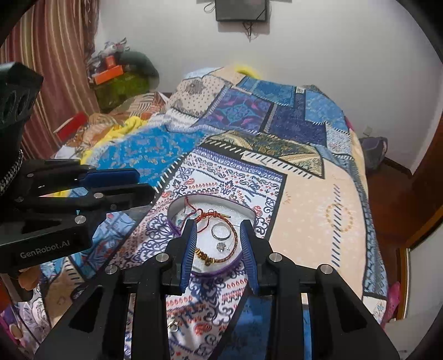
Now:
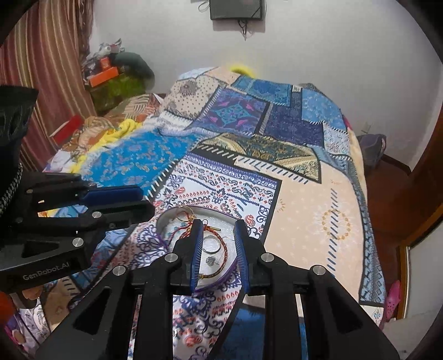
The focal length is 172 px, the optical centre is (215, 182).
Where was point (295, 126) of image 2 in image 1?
[299, 126]
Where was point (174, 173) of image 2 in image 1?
[183, 165]
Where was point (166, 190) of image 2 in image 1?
[175, 181]
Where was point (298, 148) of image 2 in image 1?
[302, 146]
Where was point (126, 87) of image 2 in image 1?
[130, 86]
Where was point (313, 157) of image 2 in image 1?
[317, 154]
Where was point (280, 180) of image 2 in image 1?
[285, 175]
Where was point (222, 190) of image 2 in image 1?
[230, 182]
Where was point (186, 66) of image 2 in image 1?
[191, 66]
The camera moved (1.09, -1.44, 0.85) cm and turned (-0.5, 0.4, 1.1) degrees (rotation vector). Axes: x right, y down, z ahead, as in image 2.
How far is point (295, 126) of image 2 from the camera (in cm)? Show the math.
Match in image 1: (299, 126)
Lens distortion: too large to triangulate
Estimated depth ≈ 49.9 cm
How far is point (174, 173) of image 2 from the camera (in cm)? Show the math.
Match in image 1: (183, 165)
Lens distortion: small
With the camera's turn undone = (183, 165) rotated by (0.5, -0.4, -1.1) degrees = (181, 164)
Shift in y = 164 - 173 = -9 px, too small to triangulate
Estimated depth ≈ 27.7 cm
